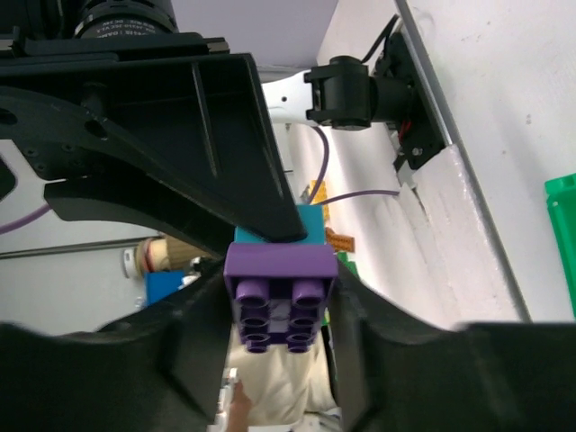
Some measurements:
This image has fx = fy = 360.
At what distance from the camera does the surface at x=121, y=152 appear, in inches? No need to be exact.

About 5 in.

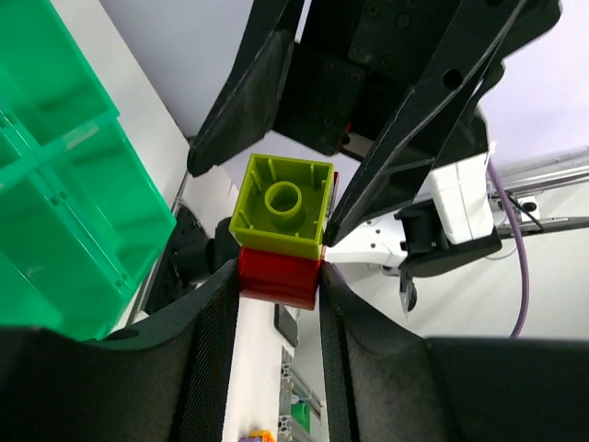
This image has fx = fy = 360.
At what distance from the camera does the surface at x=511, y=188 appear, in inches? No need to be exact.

About 30 in.

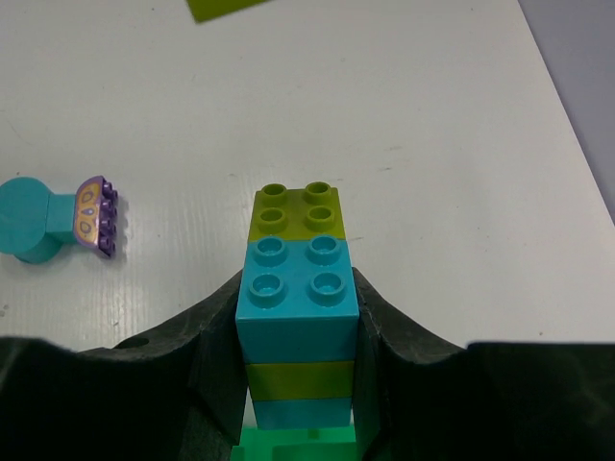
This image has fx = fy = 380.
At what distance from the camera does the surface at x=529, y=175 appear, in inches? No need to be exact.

About 17 in.

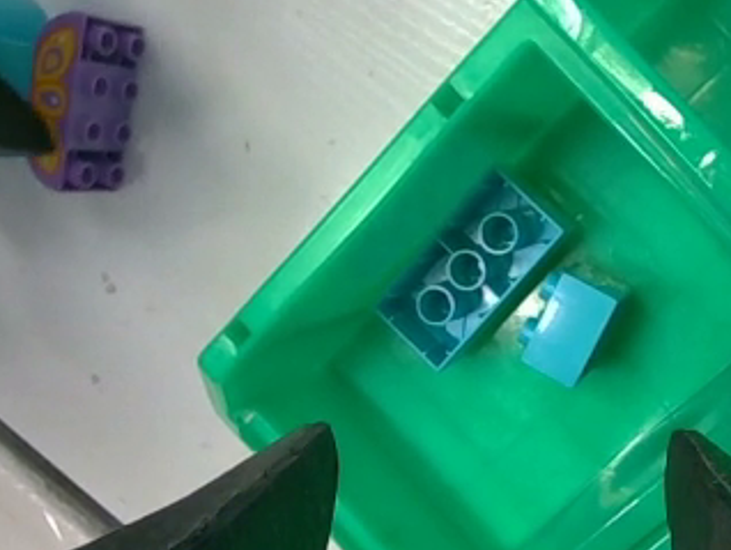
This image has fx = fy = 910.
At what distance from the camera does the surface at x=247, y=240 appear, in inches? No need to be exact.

About 14 in.

